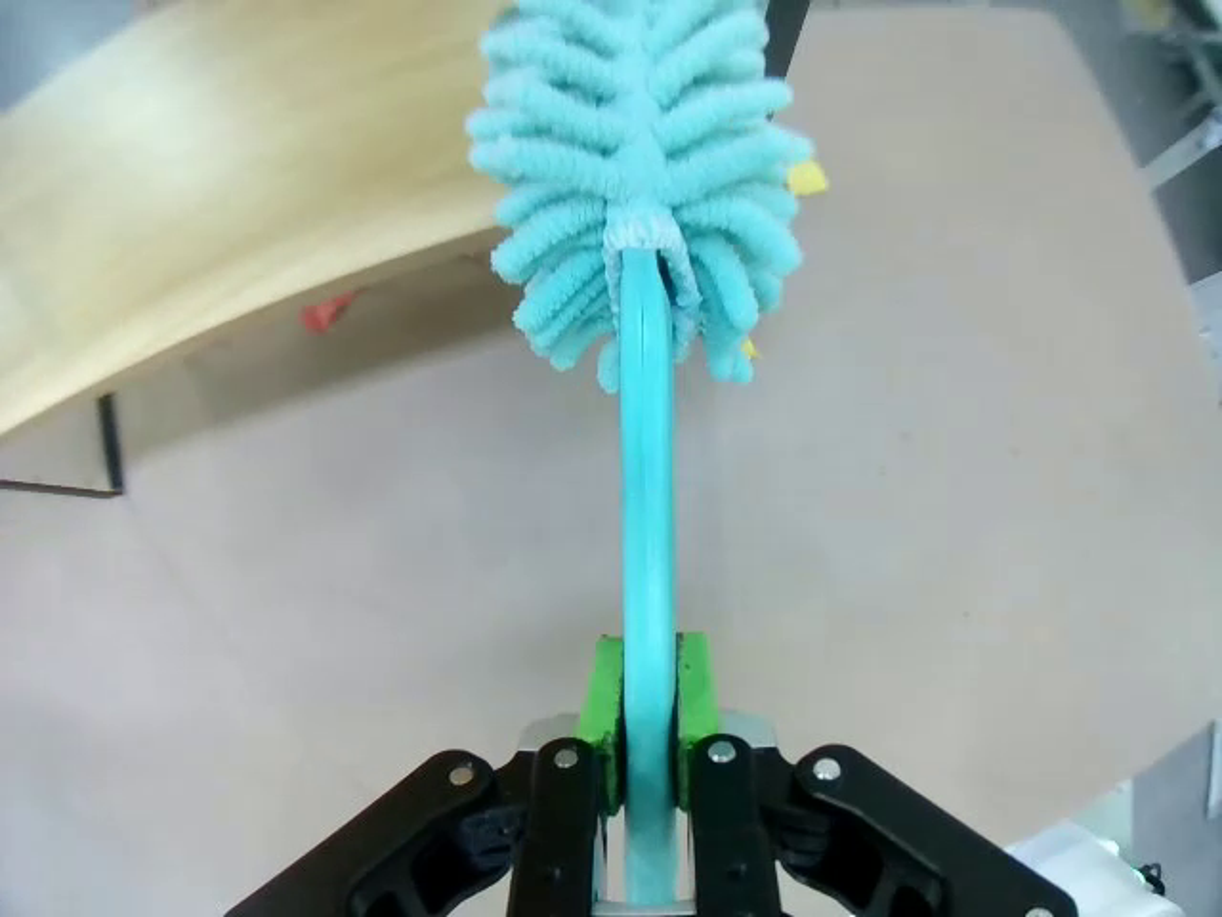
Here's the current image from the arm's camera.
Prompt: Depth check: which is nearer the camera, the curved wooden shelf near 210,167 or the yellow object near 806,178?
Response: curved wooden shelf

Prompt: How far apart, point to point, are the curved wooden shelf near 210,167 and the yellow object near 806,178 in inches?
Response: 13.1

